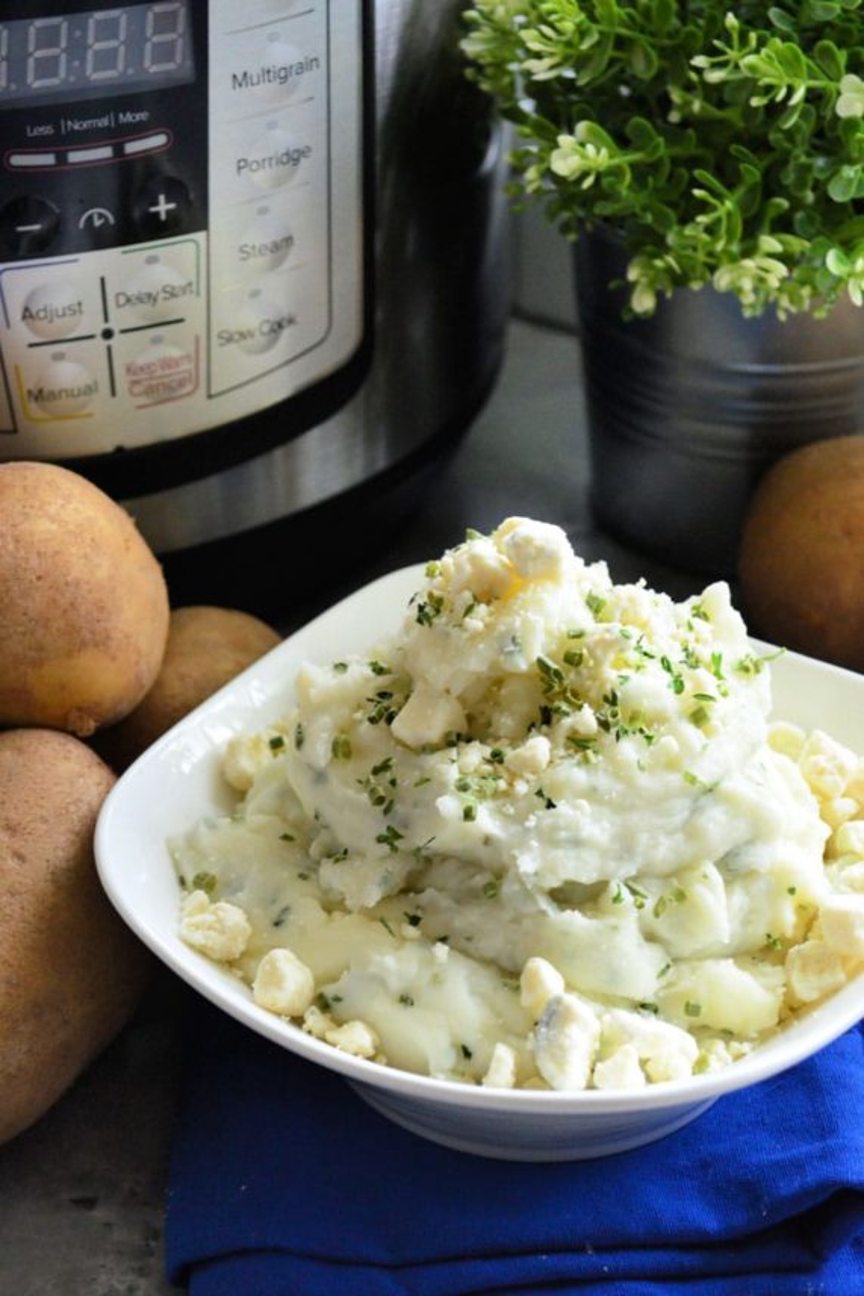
[INFO] lens-to-raw potato at column 188, row 674 distance: 71.4 cm
[INFO] estimated depth of the control panel button at column 152, row 292: 68.7 cm
[INFO] the surface at column 203, row 1068 depth value: 65.5 cm
[INFO] depth reading for the surface at column 326, row 143: 69.5 cm
[INFO] the raw potato at column 188, row 674 distance from the surface at column 194, row 524: 4.7 cm
